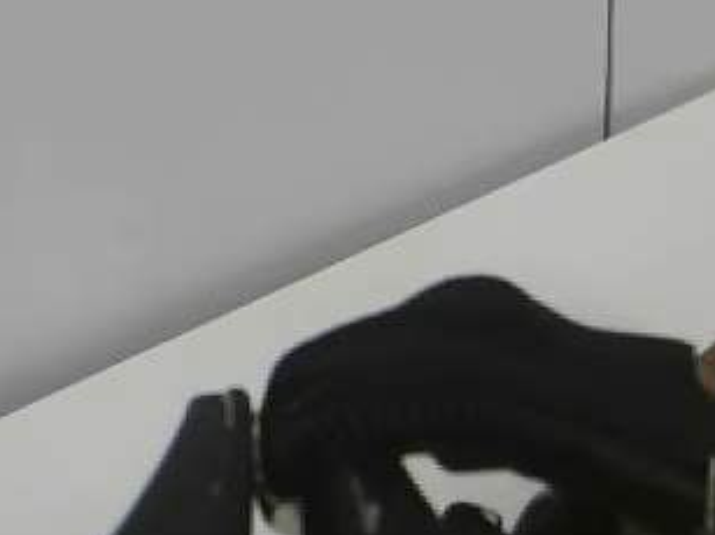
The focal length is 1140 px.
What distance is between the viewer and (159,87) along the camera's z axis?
46.2 centimetres

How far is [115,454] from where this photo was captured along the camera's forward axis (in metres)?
0.455

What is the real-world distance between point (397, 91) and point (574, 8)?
106 millimetres

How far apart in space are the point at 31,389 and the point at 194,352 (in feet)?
0.249

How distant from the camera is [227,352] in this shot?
49.7 centimetres

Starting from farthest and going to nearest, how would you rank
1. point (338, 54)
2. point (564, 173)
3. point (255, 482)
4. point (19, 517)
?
point (564, 173) > point (338, 54) > point (19, 517) > point (255, 482)

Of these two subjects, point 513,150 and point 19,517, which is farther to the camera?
point 513,150

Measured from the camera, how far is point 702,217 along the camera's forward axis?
54.9cm

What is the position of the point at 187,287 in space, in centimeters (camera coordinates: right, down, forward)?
(-7.8, 0.9, 52.6)

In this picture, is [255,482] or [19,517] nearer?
[255,482]

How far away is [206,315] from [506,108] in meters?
0.184

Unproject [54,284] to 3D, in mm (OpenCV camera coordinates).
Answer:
(-130, 8, 484)

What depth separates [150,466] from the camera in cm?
45.0

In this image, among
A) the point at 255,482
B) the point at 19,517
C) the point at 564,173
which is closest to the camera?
the point at 255,482

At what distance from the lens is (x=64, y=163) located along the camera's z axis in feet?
1.494

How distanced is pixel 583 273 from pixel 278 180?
142 mm

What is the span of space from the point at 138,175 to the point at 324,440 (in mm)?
387

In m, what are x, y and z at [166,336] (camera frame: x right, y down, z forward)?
(-0.089, 0.032, 0.534)

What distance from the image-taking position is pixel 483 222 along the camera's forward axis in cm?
55.8

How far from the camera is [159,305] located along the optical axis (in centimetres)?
52.3

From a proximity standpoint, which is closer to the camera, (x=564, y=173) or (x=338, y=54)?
(x=338, y=54)

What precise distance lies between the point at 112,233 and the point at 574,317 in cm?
20.0

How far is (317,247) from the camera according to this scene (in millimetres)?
559
